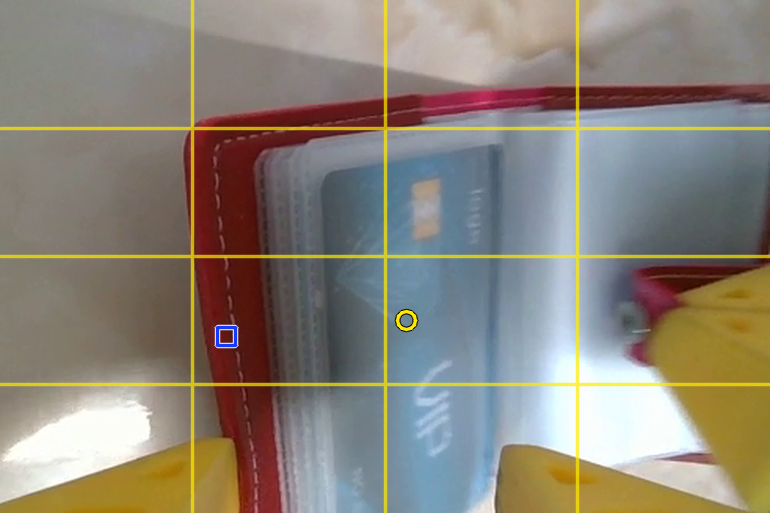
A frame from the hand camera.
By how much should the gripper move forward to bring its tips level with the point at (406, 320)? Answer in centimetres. about 2.7 cm
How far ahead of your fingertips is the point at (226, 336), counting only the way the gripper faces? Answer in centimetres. about 0.5 cm
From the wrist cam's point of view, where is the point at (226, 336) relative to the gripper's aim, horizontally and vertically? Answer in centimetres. left: 2.1 cm; up: 2.1 cm
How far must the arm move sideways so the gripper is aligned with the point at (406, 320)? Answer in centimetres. right: 0.7 cm
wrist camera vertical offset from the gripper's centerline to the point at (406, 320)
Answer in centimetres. up: 1.0 cm
